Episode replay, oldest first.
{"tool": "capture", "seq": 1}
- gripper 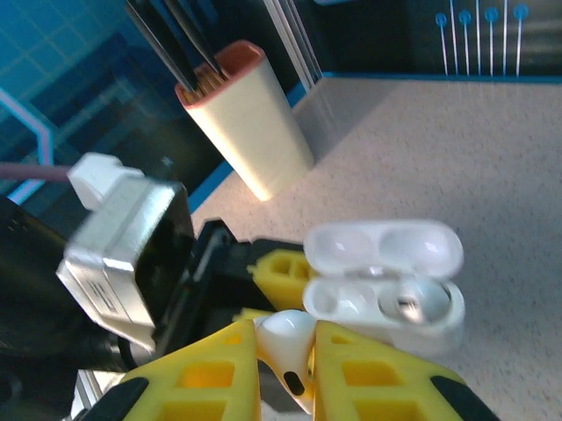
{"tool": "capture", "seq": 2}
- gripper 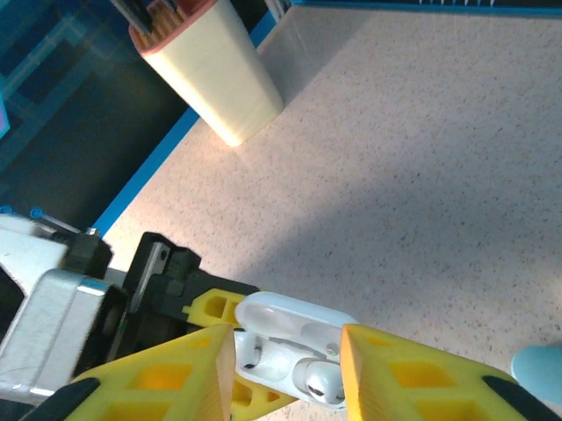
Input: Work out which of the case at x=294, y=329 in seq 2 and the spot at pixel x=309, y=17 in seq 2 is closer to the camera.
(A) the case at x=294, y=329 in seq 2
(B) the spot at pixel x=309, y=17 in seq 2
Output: A
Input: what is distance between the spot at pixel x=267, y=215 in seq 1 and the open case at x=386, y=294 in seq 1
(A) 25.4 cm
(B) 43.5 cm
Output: B
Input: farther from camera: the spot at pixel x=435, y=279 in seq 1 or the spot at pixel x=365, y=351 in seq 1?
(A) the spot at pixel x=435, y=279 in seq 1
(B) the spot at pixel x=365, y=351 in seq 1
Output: A
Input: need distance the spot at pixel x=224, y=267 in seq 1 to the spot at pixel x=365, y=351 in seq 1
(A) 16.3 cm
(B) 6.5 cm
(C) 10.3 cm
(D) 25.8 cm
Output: C
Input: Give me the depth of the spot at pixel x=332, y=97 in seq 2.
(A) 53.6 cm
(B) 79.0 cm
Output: A
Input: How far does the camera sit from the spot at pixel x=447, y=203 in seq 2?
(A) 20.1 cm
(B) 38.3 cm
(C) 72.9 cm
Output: B
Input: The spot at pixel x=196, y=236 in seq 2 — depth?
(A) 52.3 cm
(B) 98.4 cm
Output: A
